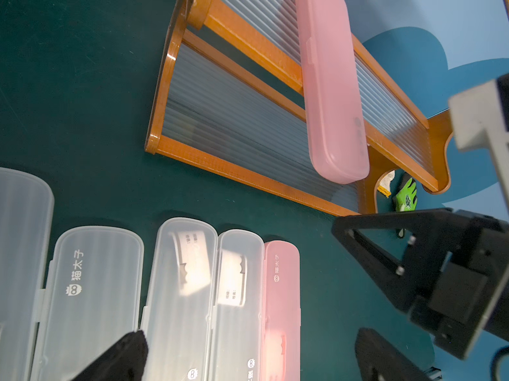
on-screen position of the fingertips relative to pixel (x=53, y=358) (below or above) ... above
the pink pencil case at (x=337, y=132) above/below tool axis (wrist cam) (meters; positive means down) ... -0.056
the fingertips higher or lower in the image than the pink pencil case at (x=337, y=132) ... lower
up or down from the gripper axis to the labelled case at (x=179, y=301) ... down
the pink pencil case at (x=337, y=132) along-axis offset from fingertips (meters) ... 0.125
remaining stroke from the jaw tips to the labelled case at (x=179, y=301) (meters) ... 0.109
